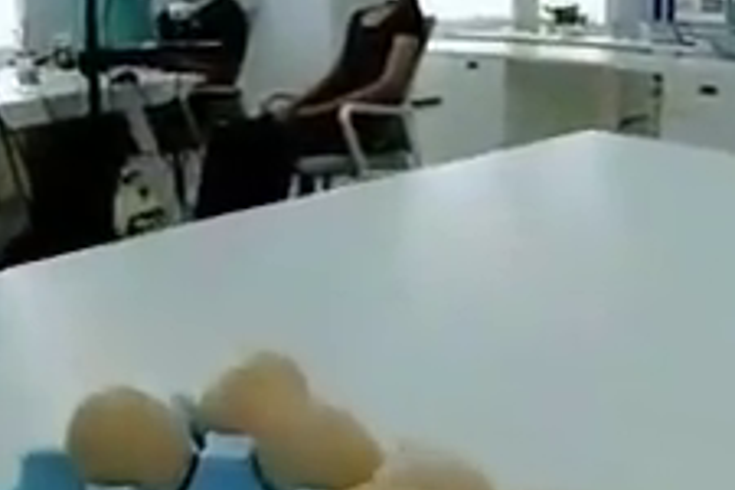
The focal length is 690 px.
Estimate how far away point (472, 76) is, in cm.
326.2
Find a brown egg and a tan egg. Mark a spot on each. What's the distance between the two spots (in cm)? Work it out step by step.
Brown egg: pixel (318, 445), depth: about 20.8 cm
Tan egg: pixel (129, 442), depth: about 20.5 cm
Difference across the image: about 6.2 cm
Depth difference = 20.8 - 20.5 = 0.3 cm
Distance = sqrt(difference across the image^2 + depth difference^2) = sqrt(6.2^2 + 0.3^2) = 6.2 cm
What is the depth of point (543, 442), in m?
0.285
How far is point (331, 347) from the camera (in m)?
0.378
